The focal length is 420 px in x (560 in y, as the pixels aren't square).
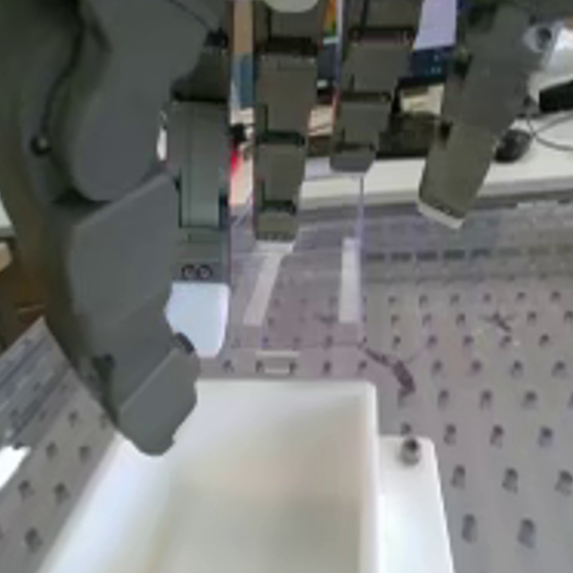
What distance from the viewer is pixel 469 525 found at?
19.9cm

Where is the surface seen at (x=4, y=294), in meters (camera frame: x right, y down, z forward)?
(-1.340, 0.028, 1.948)

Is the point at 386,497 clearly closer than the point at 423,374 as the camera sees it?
Yes

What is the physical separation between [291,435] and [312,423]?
0.47 inches

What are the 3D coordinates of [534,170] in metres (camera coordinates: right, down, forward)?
(0.434, -0.152, 0.752)

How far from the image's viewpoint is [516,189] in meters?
0.727

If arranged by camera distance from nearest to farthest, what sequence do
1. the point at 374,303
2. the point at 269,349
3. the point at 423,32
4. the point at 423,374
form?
the point at 423,374 → the point at 269,349 → the point at 374,303 → the point at 423,32

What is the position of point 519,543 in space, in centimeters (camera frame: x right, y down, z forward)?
(10.5, 8.7, 19.0)

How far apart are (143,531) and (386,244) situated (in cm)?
32.4

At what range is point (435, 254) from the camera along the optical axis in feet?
1.351

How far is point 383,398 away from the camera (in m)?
0.269

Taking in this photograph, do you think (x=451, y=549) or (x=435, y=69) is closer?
(x=451, y=549)

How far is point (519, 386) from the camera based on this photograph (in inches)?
10.40

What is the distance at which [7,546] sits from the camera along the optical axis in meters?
0.216

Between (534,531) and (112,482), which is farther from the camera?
(534,531)

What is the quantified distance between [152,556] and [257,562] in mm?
47

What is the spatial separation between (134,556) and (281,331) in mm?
182

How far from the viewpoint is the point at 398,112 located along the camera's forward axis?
1.150 metres

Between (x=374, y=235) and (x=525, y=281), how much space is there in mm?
153

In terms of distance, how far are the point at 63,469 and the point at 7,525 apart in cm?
3.5

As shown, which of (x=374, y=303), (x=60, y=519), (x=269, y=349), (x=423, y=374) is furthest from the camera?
(x=374, y=303)

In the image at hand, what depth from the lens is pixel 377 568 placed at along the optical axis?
13.5 cm

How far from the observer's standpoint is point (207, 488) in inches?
8.29
